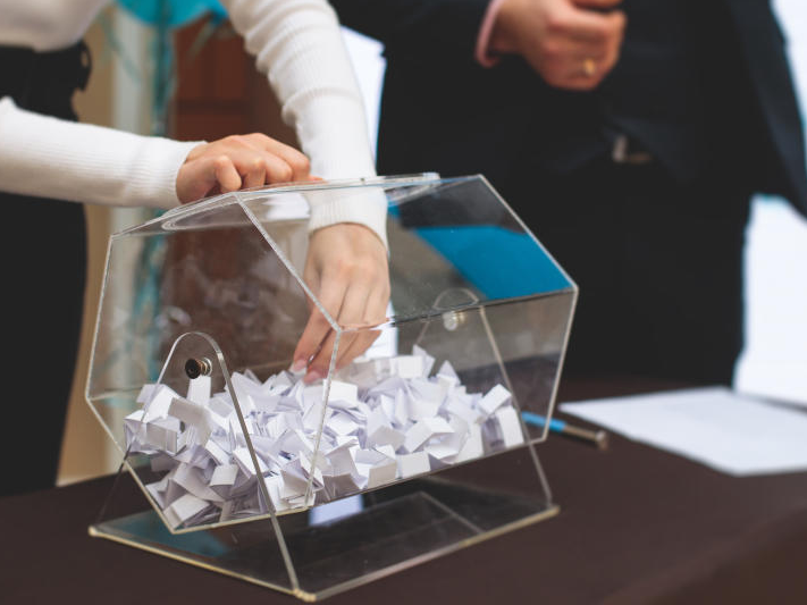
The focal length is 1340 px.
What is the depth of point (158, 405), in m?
0.889
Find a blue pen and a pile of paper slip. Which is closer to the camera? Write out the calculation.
Blue pen: at (569, 429), depth ≈ 120.8 cm
Pile of paper slip: at (287, 426), depth ≈ 86.9 cm
Depths: 86.9 < 120.8
Answer: pile of paper slip
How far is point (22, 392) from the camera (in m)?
1.193
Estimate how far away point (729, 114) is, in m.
1.576
